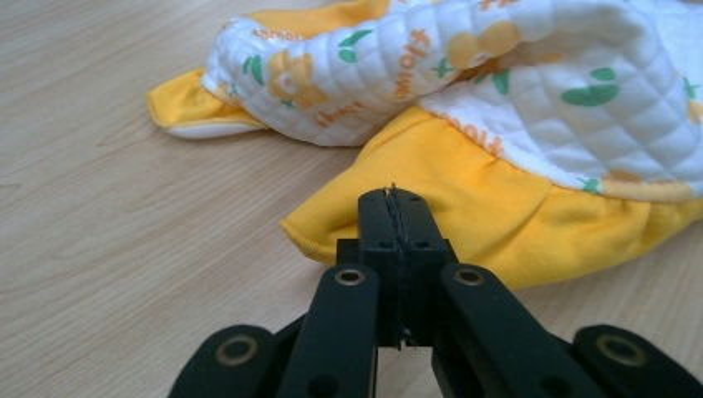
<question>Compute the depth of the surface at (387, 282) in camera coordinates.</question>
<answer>3 inches</answer>
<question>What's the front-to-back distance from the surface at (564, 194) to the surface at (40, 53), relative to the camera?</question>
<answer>4 inches</answer>
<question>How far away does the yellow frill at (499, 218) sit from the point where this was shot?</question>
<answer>4 inches</answer>
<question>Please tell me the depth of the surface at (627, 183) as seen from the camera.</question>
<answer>5 inches</answer>
